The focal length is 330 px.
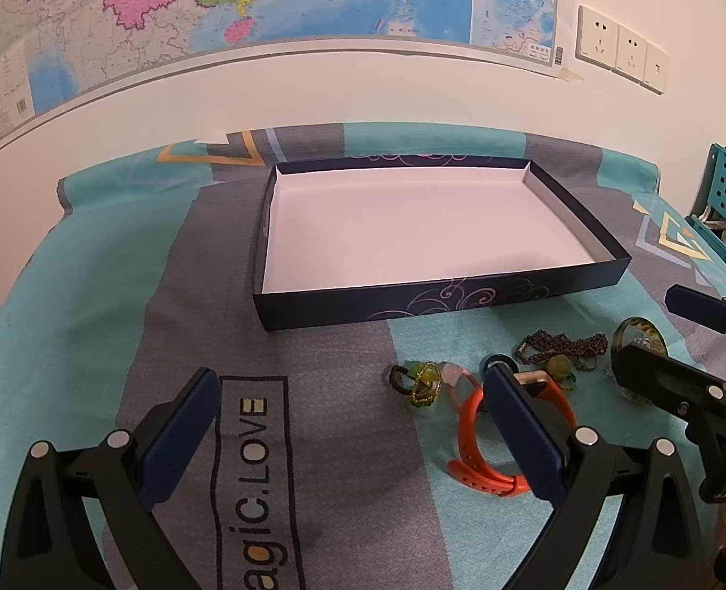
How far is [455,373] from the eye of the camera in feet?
0.585

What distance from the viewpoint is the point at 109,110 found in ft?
0.935

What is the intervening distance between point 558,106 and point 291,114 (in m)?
0.383

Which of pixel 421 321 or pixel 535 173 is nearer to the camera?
pixel 421 321

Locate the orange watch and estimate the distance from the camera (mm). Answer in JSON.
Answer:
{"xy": [471, 446], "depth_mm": 129}

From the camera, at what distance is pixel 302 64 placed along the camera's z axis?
1.005 feet

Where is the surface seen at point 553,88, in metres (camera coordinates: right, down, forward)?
(0.280, -0.291, 0.341)

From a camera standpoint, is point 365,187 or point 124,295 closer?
point 124,295

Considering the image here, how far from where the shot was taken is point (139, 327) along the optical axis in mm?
190

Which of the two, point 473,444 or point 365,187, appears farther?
point 365,187

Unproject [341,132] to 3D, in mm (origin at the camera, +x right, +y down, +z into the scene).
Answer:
(-24, -193, 355)

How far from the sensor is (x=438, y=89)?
13.54 inches

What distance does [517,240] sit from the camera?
0.268 meters

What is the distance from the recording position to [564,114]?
0.369 meters

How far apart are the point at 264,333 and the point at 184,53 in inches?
13.75

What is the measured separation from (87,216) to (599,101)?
0.769 m

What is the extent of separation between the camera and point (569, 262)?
24.9 cm

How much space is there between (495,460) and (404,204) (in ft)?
0.769
